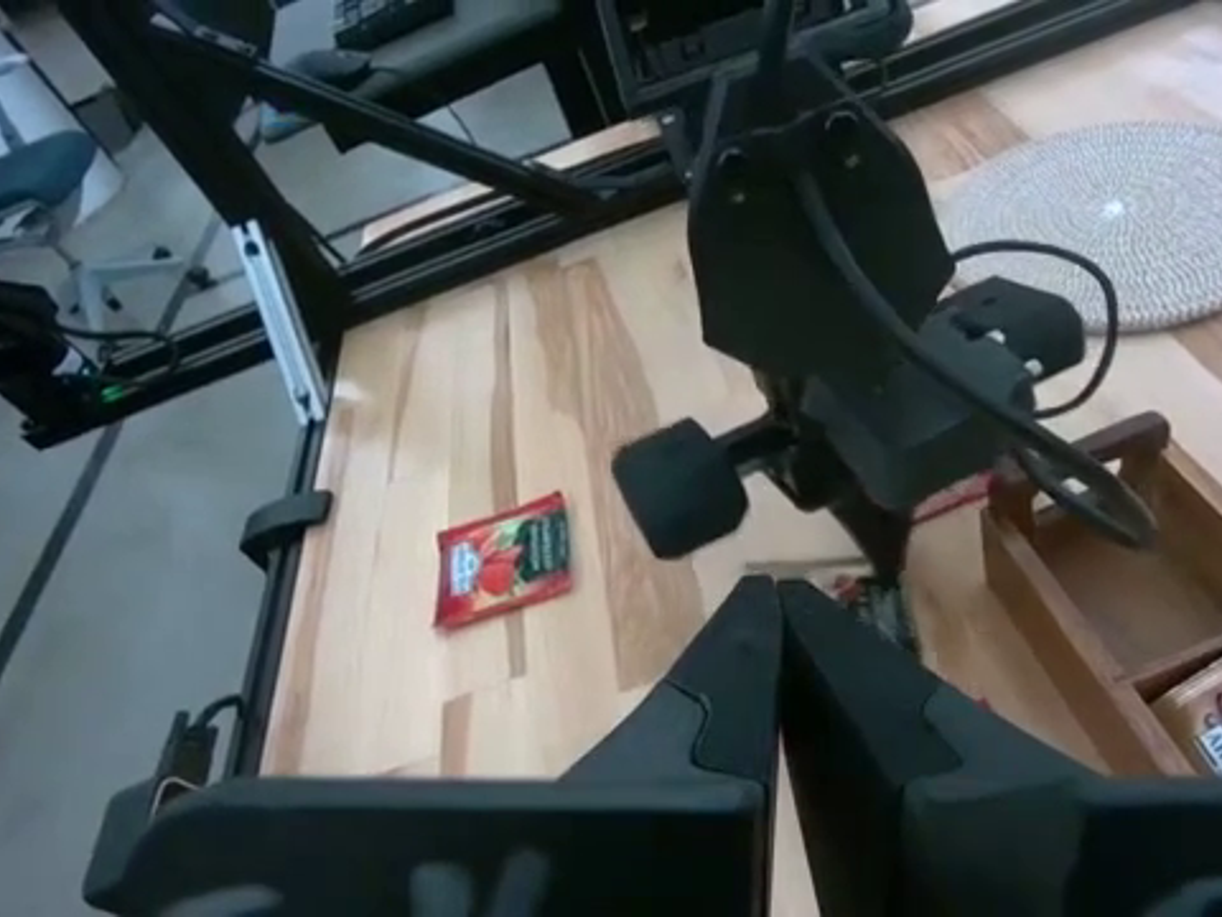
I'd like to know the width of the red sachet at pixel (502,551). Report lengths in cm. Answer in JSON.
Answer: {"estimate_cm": 7.4}
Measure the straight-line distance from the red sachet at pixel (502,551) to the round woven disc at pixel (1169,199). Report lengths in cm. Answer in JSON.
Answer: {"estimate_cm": 42.2}
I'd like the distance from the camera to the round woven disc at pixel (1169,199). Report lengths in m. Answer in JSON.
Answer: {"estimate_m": 0.466}
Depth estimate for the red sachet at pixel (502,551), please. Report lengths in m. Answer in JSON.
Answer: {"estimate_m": 0.438}
